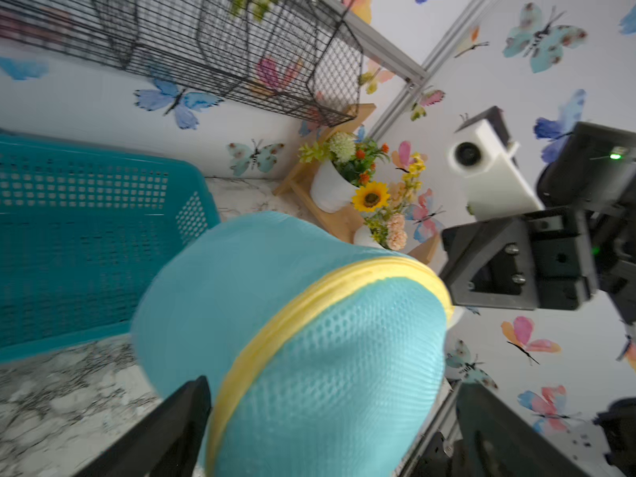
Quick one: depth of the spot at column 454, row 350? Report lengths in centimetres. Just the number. 78.0
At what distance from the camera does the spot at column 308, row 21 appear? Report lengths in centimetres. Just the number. 47.3
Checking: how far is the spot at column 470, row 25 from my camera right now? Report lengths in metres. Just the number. 0.635
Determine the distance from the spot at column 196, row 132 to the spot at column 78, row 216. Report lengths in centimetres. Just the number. 24.1
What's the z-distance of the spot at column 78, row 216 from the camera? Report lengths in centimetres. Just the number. 44.2
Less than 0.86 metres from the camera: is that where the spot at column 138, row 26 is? yes
